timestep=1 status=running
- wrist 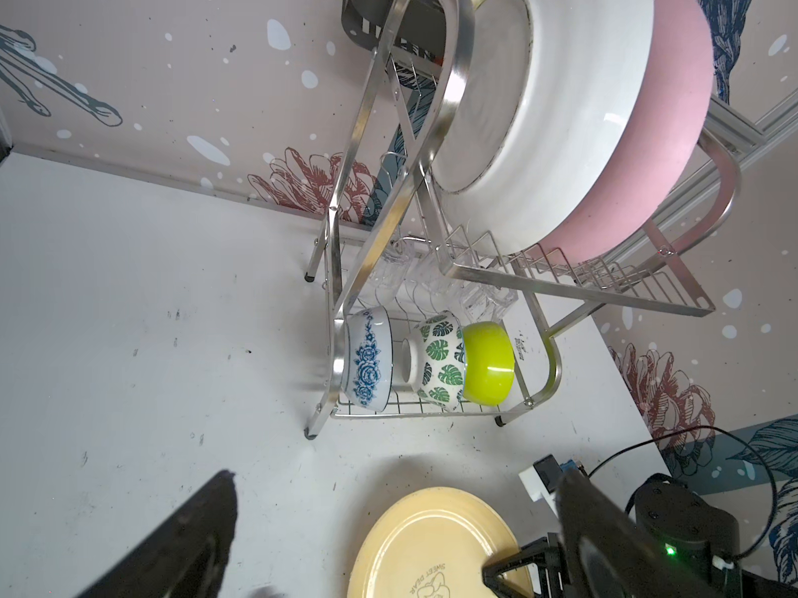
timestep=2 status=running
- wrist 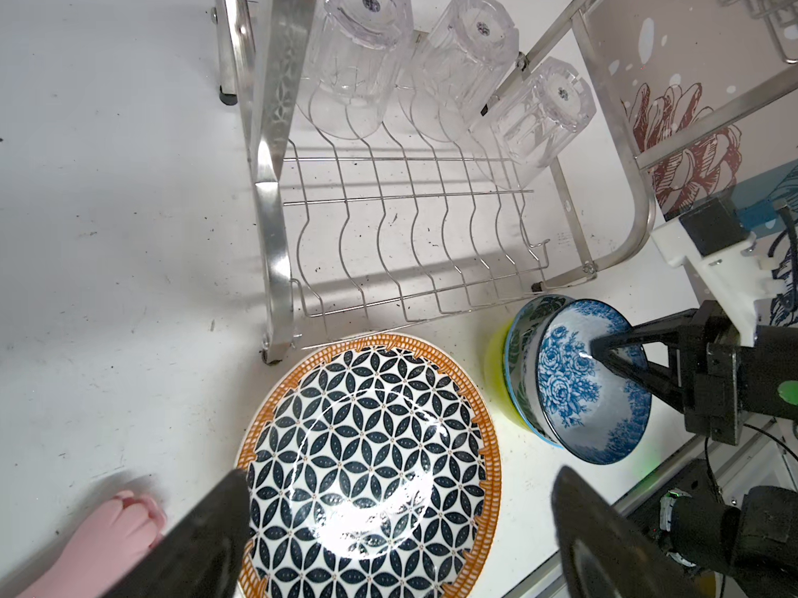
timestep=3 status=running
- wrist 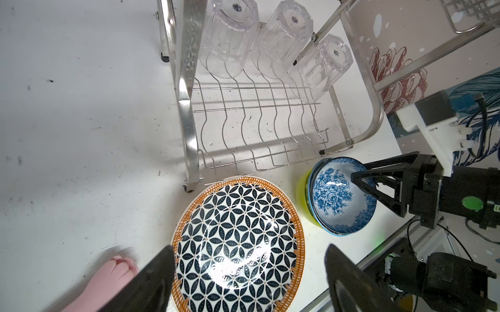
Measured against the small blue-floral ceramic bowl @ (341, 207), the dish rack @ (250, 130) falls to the left in the image.
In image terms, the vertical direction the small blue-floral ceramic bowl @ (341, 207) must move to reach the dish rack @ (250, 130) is up.
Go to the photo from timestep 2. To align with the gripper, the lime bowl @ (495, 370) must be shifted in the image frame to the left.
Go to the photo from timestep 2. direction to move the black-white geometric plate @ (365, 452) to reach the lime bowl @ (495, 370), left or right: right
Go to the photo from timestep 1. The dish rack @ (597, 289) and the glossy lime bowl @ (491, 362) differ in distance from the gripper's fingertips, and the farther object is the glossy lime bowl.
